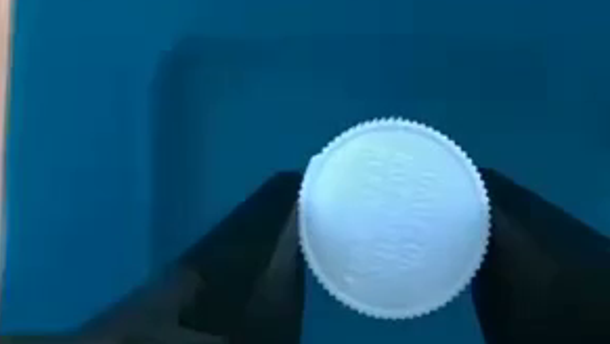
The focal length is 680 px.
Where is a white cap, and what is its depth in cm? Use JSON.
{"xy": [393, 202], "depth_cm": 8.6}
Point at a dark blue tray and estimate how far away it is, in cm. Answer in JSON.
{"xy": [267, 1], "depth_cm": 16.3}
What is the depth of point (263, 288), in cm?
6.9
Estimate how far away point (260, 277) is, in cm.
7.0
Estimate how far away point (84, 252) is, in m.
0.12
